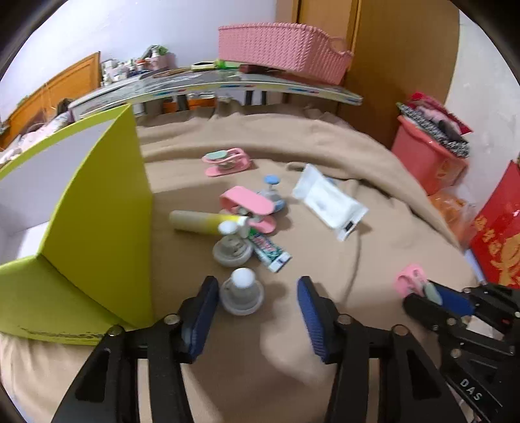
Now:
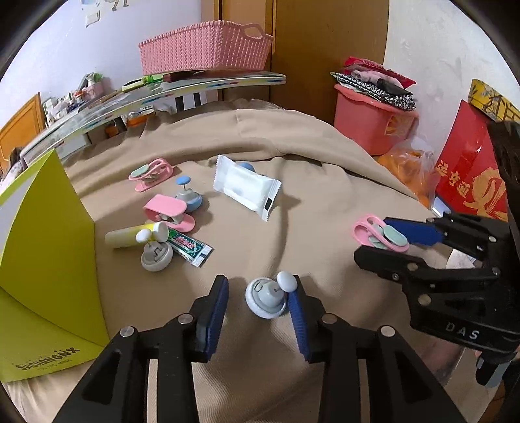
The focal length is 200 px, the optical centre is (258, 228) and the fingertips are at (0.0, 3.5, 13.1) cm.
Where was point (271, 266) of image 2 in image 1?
[347, 288]
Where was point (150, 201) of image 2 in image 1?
[230, 191]
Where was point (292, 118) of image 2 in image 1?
[367, 143]
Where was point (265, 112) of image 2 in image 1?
[343, 130]
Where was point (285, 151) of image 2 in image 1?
[362, 175]
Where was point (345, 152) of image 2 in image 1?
[412, 190]
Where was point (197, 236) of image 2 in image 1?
[275, 240]
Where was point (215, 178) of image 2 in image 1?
[297, 185]
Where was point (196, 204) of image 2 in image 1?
[278, 207]
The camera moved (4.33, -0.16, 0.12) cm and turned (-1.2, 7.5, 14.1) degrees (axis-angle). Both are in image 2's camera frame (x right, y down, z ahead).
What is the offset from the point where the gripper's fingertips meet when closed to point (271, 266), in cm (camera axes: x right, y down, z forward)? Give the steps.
Same point in image 1: (347, 288)
Lens distortion: too large to triangulate
Depth by eye ≈ 13.5 cm
Right of the camera = (x - centre x) * depth / focal length = (271 - 258) * 13.5 / 200 = 0.9 cm
Down from the camera = (y - centre y) * depth / focal length = (266 - 228) * 13.5 / 200 = 2.6 cm
Offset = (right, down, depth) - fingertips = (0.9, 2.6, 13.5) - (0.0, 3.5, 13.1) = (0.9, -0.9, 0.4) cm
Is that point where the fingertips would close? maybe
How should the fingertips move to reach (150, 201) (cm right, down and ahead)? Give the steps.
Same point in image 1: (230, 191)
Lens distortion: too large to triangulate
Depth by eye ≈ 15.5 cm
Right of the camera ≈ -9.4 cm
Down from the camera ≈ -2.3 cm
Offset = (right, down, depth) - fingertips = (-9.4, -2.3, 15.5) - (0.0, 3.5, 13.1) = (-9.4, -5.8, 2.4) cm
Is that point where the fingertips would close? no
